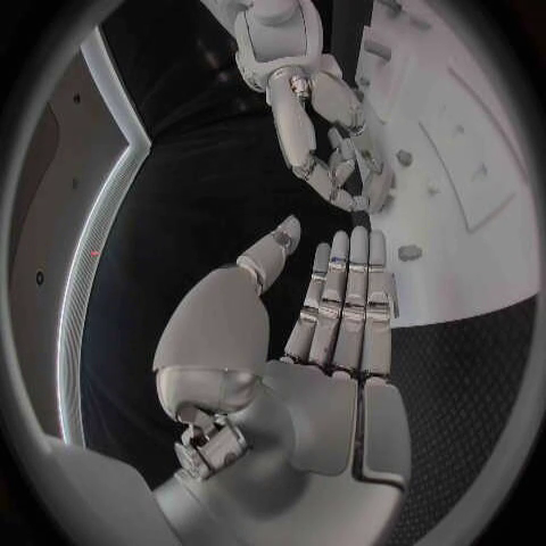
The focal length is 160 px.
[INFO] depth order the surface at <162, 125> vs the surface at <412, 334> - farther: The surface at <162, 125>.
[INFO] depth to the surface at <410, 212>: 4.9 in.
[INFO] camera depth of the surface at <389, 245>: 6.5 in.
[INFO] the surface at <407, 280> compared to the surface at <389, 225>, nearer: The surface at <407, 280>.
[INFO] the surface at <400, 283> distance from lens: 5.7 in.
